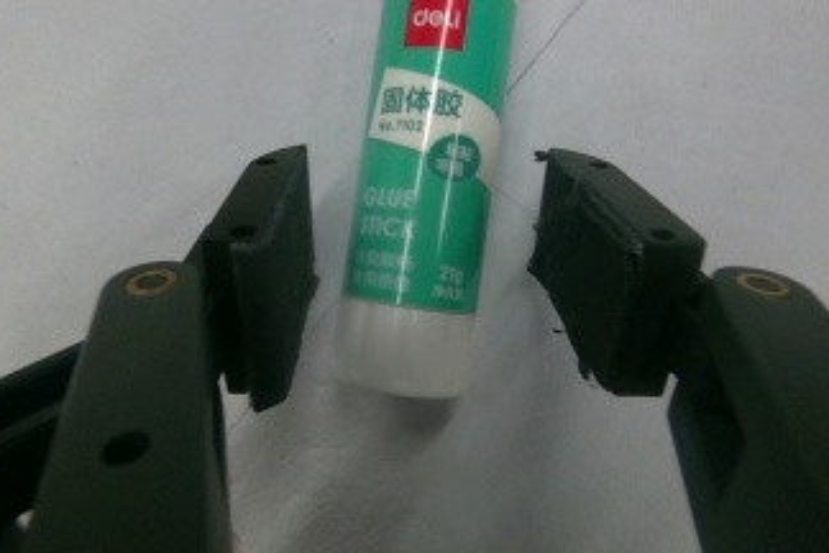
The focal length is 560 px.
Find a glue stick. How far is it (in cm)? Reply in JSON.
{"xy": [405, 349], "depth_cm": 9.0}
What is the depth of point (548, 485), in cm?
11.1
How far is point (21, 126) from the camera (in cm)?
12.0
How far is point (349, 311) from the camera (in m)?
0.09
